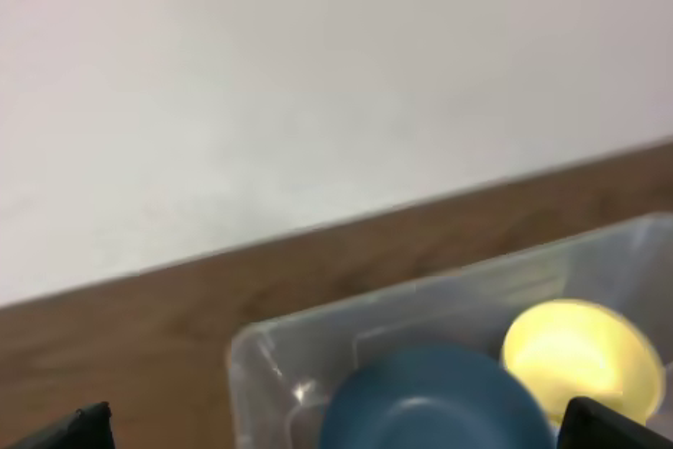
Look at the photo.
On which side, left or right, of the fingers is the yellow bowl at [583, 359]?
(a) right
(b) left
a
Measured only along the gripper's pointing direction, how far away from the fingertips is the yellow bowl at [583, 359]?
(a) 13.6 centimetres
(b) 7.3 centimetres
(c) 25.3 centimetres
c
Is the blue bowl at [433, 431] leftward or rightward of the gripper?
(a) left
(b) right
b
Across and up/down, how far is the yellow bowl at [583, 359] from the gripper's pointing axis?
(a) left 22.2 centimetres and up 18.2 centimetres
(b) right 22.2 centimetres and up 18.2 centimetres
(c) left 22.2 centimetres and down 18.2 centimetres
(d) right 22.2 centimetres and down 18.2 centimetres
d
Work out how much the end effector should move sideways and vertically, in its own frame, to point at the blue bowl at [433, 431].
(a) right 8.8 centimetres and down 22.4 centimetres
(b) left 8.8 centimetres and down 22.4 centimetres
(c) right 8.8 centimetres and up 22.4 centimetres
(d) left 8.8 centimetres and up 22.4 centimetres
a
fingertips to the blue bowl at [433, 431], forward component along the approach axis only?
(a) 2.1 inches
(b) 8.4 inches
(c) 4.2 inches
b
